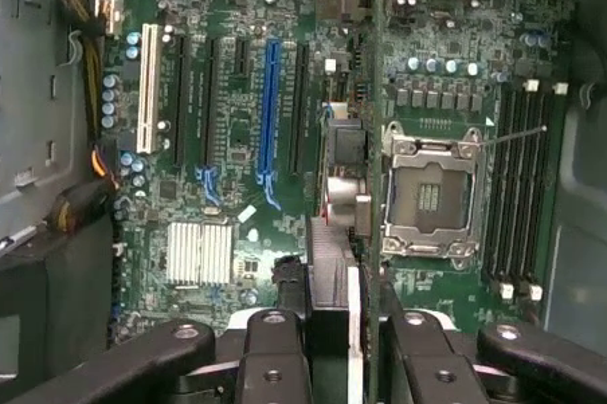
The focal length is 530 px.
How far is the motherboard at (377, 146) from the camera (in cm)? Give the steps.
Physical size ≈ 30.5 cm
Edges: (120, 156), (559, 139)
Apparent size = √((559 - 120)² + (156 - 139)²) = 439 px
Distance from the camera = focal length × physical size / apparent size = 530 × 30.5 / 439 = 36.8 cm
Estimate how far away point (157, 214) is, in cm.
36.7
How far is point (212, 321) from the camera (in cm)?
37.6
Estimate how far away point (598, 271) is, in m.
0.322
